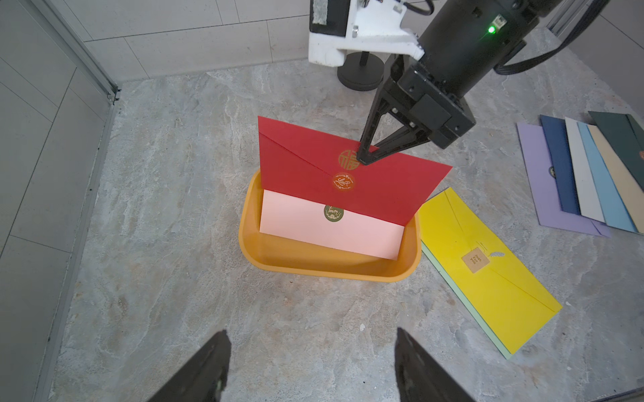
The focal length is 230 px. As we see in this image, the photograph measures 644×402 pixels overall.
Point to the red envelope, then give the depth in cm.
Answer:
[348,173], 30.3 cm

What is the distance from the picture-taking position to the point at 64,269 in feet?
1.157

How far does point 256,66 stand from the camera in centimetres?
51.6

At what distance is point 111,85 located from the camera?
1.659 feet

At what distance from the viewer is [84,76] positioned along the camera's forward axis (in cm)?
45.8

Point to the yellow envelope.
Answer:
(487,264)

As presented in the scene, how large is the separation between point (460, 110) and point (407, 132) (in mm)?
46

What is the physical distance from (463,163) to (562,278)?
214 mm

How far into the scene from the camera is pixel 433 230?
361 mm

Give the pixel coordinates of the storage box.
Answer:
(314, 267)

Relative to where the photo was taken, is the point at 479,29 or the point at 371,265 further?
the point at 371,265

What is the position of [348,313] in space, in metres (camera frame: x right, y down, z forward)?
(0.048, 0.138, 0.315)

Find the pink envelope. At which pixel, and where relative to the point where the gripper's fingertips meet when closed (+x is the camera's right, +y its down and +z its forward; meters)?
(331, 226), offset (0.027, -0.025, 0.249)

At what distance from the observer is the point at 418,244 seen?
301 millimetres

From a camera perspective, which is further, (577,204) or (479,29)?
(577,204)

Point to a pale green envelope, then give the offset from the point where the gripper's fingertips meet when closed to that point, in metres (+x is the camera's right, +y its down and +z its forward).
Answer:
(475, 314), offset (0.227, 0.087, 0.219)

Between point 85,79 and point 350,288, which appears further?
point 85,79

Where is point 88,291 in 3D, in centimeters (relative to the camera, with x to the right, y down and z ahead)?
(-33.1, 11.3, 32.9)

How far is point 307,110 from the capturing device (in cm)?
46.1

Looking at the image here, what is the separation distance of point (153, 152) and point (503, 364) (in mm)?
635

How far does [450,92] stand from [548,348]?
352 mm

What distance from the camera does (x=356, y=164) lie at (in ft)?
0.932
